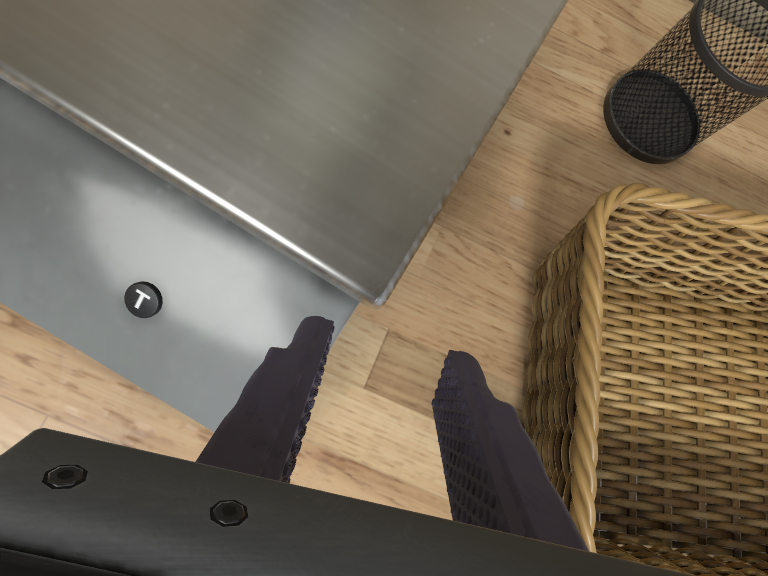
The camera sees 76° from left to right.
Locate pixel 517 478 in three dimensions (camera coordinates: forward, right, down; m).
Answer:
(0.107, 0.029, 0.041)

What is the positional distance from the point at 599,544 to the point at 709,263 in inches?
7.60

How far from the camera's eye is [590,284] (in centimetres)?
25.0

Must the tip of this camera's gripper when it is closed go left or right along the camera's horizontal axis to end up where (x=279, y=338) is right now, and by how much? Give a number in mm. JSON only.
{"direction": "left", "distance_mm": 51}

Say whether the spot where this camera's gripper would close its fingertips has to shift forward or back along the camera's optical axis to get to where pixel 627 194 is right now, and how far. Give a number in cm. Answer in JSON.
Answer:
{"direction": "forward", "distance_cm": 8.3}

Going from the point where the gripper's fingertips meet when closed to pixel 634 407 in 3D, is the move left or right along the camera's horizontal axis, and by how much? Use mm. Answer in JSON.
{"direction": "right", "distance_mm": 170}

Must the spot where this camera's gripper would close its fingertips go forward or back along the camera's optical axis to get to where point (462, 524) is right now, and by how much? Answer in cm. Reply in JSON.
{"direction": "back", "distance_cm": 11.1}

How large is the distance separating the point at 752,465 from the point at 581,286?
21.9 centimetres

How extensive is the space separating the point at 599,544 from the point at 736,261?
0.199 m

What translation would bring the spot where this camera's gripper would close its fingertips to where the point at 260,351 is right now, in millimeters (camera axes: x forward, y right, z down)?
(59, -61, 3)

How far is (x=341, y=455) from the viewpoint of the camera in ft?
0.989

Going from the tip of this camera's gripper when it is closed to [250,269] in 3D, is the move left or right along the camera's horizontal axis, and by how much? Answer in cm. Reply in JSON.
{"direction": "left", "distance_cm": 6.3}

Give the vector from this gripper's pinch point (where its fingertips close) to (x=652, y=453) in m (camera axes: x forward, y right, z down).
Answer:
(0.150, 0.181, 0.084)

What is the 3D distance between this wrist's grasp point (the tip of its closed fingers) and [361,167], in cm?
10.0

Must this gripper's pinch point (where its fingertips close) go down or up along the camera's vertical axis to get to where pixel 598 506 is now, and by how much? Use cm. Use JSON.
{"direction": "down", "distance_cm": 11.1}

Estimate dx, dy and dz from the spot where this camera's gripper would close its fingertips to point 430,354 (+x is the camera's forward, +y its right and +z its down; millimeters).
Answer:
(144, 31, 16)

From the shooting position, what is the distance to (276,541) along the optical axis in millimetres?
60

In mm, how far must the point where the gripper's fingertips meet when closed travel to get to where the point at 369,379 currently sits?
136

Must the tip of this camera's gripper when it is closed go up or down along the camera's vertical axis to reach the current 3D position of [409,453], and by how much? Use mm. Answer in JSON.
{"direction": "down", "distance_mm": 75}

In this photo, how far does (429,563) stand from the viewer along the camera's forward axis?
0.207 ft
